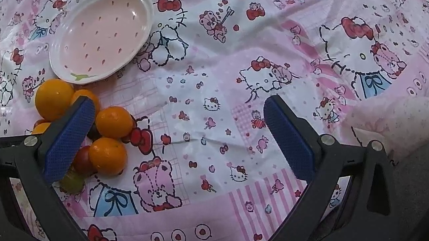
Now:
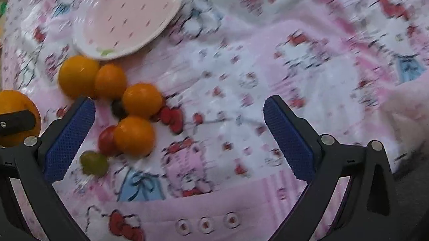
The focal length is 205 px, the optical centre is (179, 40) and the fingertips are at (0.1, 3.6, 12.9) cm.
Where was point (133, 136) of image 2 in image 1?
[106, 155]
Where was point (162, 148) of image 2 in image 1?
[134, 167]
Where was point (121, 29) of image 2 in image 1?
[95, 55]
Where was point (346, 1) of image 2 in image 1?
[309, 25]
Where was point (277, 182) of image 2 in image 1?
[243, 196]
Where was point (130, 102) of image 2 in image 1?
[103, 125]
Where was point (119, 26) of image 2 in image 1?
[92, 52]
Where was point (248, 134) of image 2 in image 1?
[213, 153]
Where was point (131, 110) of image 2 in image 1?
[103, 132]
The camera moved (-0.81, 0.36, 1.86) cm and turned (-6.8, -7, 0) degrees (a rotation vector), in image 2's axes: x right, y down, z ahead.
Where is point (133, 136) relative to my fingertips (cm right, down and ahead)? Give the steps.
Match in image 1: (106, 155)
Lens distortion: too large to triangulate
Estimated depth ≈ 17.6 cm
Right of the camera ≈ -4.4 cm
Down from the camera ≈ 9.2 cm
Offset = (right, down, depth) - fingertips = (-4.4, 9.2, 17.6) - (0.1, 3.6, 12.9) = (-4.5, 5.6, 4.7) cm
Between the fingers? no
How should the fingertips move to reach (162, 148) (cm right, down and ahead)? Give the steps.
Match in image 1: (134, 167)
Lens distortion: too large to triangulate
Estimated depth ≈ 18.7 cm
Right of the camera ≈ -1.7 cm
Down from the camera ≈ 11.1 cm
Offset = (right, down, depth) - fingertips = (-1.7, 11.1, 18.7) - (0.1, 3.6, 12.9) = (-1.8, 7.5, 5.8) cm
Between the fingers? no
